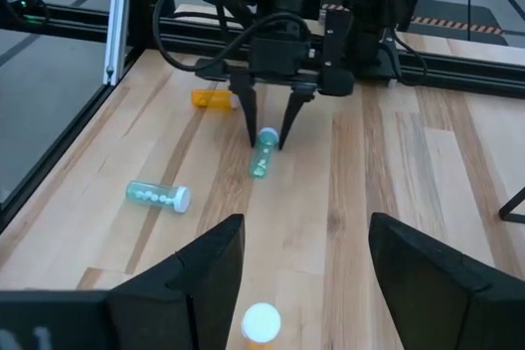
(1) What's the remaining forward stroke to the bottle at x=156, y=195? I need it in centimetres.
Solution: 20.7 centimetres.
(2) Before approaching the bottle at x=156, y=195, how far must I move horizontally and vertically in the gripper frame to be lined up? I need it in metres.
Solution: Left: 0.138 metres and down: 0.084 metres.
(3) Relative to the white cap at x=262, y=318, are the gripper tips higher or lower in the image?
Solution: Higher.
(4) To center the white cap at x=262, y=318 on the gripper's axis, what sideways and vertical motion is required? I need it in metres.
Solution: Left: 0.022 metres and down: 0.117 metres.
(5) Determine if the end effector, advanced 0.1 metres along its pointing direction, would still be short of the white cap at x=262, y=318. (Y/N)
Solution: N.
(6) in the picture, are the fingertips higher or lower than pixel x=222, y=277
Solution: Higher.
